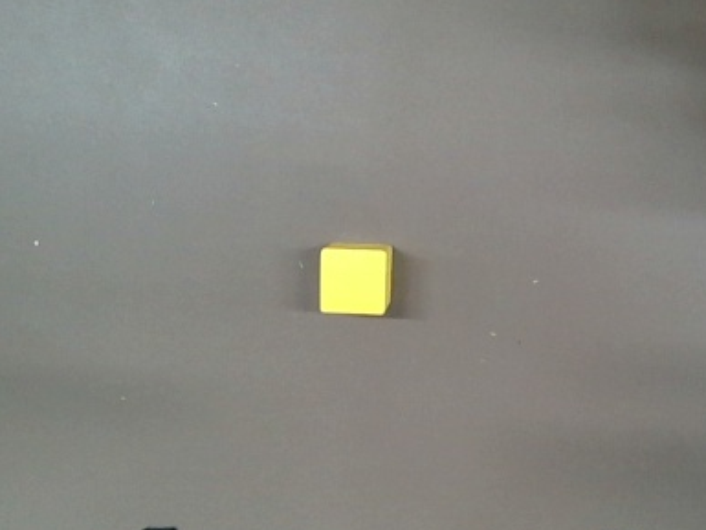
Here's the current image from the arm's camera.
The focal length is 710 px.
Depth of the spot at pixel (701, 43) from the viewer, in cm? 52.2
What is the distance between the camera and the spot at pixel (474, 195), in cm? 56.3
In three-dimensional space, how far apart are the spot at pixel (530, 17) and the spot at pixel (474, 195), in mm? 142
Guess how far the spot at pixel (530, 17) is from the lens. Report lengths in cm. 53.8
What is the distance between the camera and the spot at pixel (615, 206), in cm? 54.8
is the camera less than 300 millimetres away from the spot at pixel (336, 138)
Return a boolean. False
